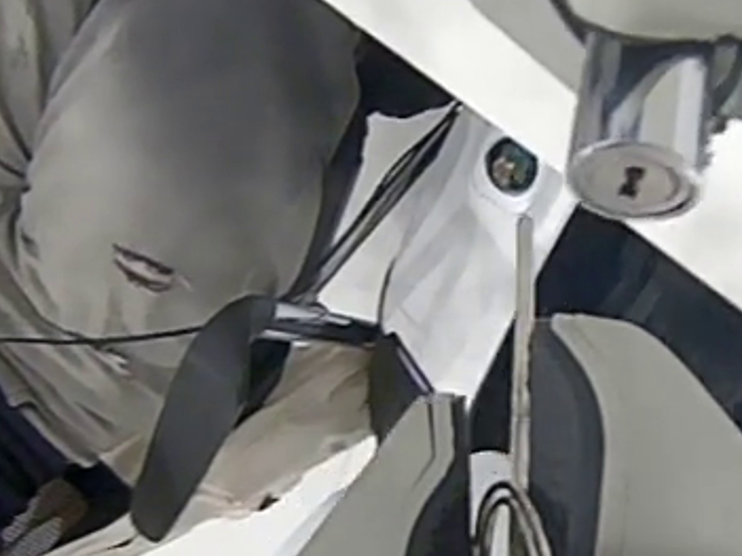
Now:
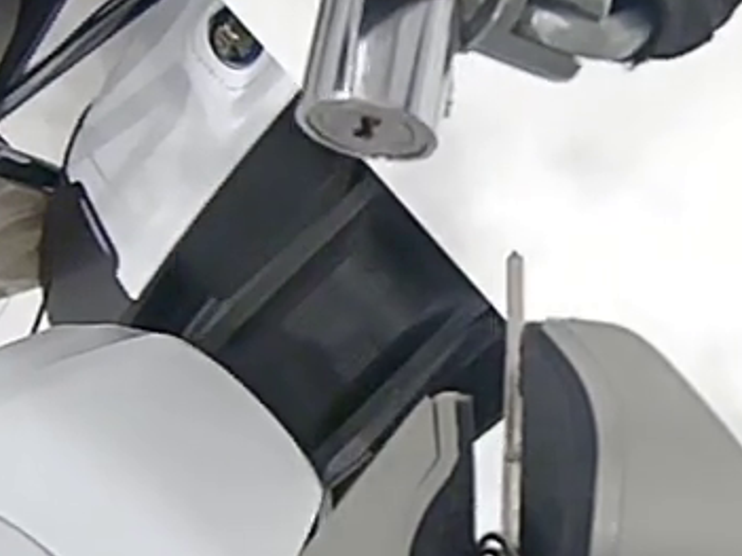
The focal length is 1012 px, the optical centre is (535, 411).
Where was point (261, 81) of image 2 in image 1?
[543, 198]
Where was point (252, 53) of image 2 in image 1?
[530, 175]
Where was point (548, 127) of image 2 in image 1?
out of view
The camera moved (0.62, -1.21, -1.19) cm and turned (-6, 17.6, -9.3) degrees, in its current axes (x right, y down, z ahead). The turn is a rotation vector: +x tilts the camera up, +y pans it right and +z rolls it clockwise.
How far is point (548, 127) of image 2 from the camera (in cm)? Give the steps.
In image 1: out of view, so can't triangulate
Estimated depth ≈ 42.7 cm
